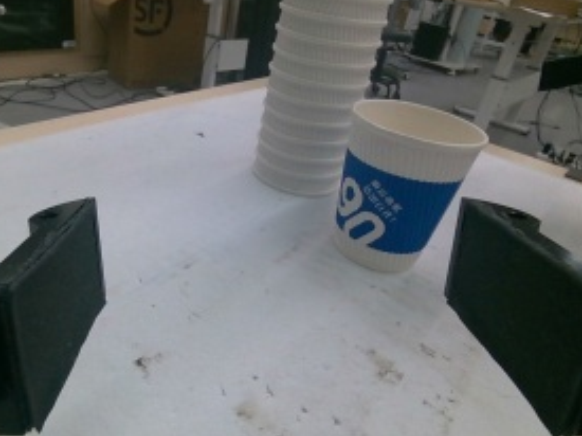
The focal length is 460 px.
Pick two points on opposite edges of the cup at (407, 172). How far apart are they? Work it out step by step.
Real size ≈ 11.1 cm
Endpoints: (383, 271), (424, 107)
Size in the image = sqrt((424 - 383)^2 + (271 - 107)^2) = 169 px
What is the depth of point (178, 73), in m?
2.729
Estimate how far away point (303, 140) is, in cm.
34.9
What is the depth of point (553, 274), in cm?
7.3
